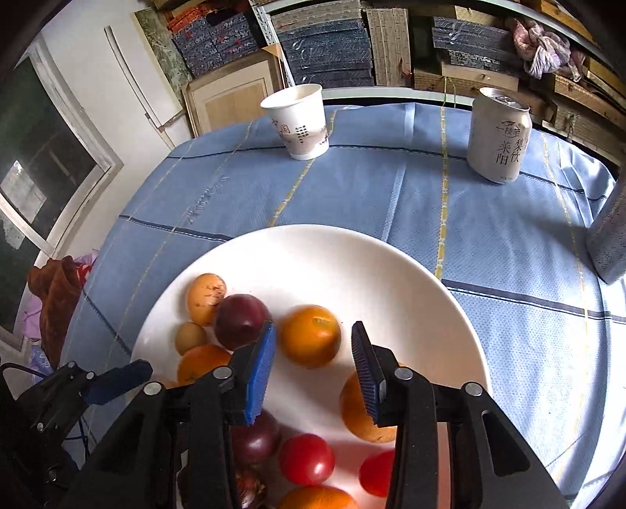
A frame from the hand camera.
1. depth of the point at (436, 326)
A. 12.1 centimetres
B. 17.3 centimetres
A. 12.1 centimetres
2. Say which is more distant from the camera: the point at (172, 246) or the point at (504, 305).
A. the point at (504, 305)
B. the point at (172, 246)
B. the point at (172, 246)
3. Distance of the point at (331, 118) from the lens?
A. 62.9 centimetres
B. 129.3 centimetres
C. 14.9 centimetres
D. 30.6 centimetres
D. 30.6 centimetres
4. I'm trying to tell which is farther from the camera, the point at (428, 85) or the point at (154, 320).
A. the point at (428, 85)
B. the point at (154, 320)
A. the point at (428, 85)
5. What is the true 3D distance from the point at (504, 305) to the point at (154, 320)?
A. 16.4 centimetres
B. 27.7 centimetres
B. 27.7 centimetres
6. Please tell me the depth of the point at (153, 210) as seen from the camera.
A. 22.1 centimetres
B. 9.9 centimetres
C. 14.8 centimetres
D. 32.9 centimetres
D. 32.9 centimetres
